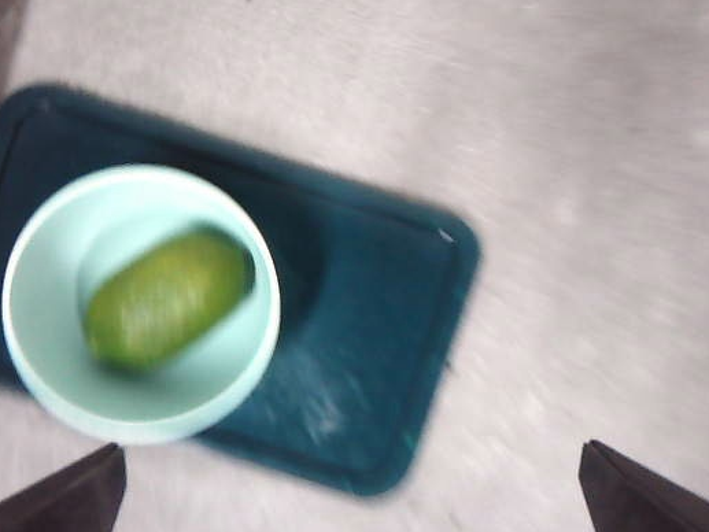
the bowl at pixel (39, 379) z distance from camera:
11 inches
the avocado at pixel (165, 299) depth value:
11 inches
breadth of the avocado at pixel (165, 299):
2 inches
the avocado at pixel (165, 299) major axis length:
3 inches
